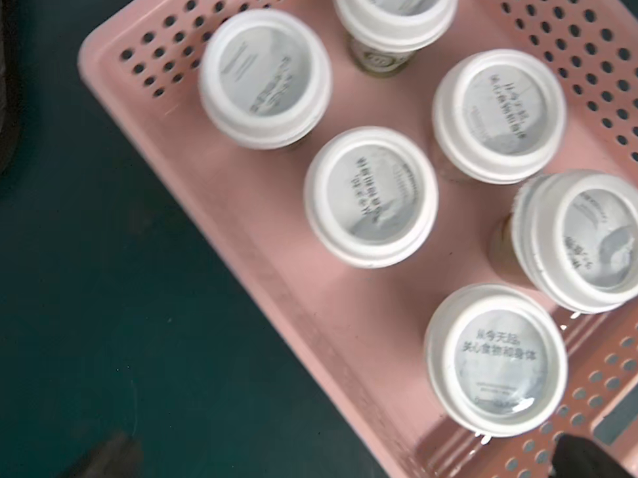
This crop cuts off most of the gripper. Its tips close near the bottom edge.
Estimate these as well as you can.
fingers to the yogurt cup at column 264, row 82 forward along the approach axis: 17.7 centimeters.
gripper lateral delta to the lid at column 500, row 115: Right by 8.6 centimeters.
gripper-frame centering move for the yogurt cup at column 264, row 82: Left by 4.4 centimeters, then up by 4.0 centimeters.
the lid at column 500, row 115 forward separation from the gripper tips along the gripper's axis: 18.0 centimeters.
